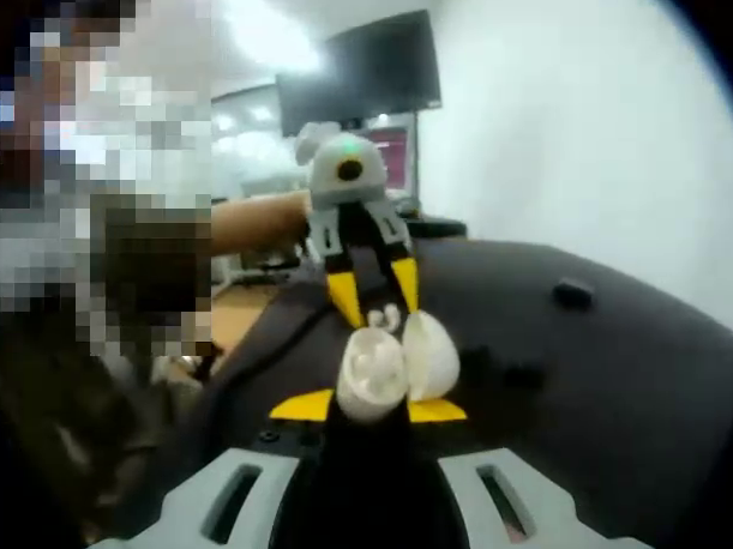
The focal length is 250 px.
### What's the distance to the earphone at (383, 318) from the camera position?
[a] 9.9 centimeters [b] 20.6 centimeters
b

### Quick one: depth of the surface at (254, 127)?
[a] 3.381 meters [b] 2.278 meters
b

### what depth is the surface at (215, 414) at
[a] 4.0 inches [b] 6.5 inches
a

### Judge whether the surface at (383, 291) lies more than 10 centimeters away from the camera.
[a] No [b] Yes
b

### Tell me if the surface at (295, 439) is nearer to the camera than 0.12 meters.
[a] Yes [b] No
a

